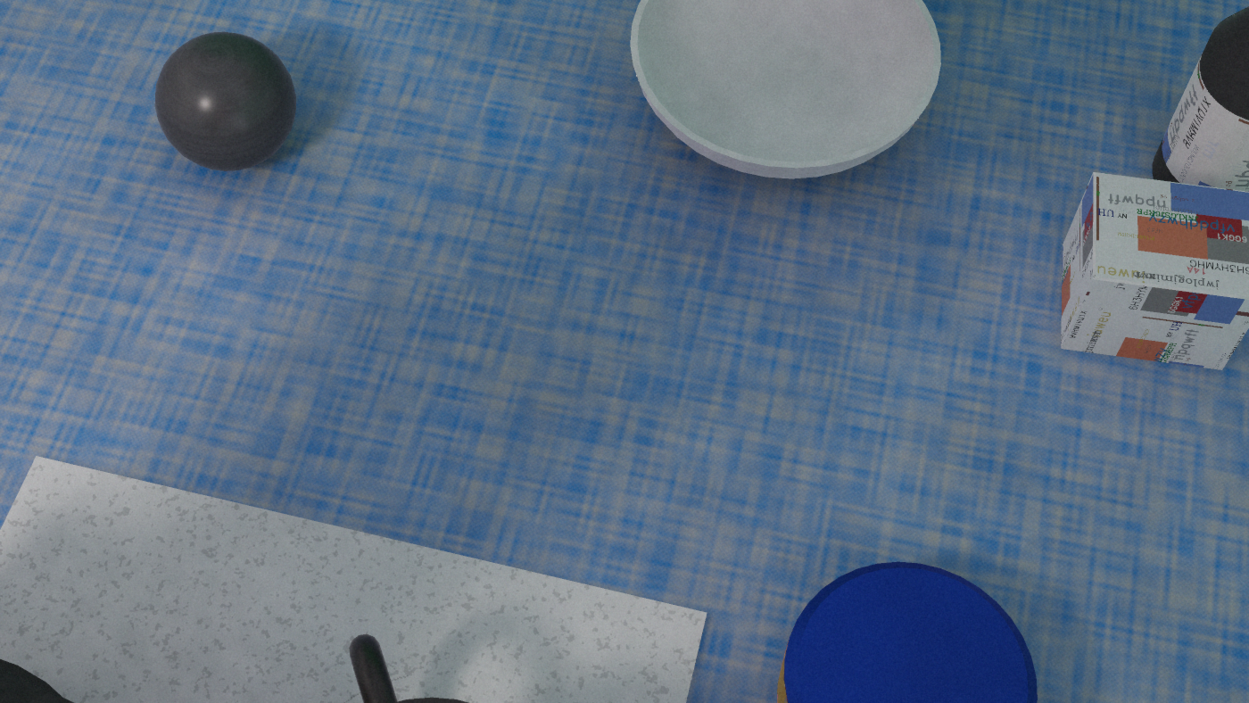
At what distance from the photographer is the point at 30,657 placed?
23.21 inches

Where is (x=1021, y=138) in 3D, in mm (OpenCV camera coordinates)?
(172, -92, 721)

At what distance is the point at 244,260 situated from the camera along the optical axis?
68.2 centimetres

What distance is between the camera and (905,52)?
72.1cm

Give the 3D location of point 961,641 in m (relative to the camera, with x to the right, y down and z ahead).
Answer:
(0.114, 0.098, 0.564)

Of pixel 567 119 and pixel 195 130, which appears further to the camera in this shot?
pixel 567 119

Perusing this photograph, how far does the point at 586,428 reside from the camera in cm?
64.4

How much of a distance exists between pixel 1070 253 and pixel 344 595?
31.6 cm

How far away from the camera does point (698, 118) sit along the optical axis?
28.21 inches

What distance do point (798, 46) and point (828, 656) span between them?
0.980 ft

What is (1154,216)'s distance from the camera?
2.091ft

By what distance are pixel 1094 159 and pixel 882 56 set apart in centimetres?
10.1

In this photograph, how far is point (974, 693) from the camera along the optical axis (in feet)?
1.82

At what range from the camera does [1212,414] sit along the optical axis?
2.138ft

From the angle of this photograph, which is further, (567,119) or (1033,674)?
(567,119)

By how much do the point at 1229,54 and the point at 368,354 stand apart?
0.35m
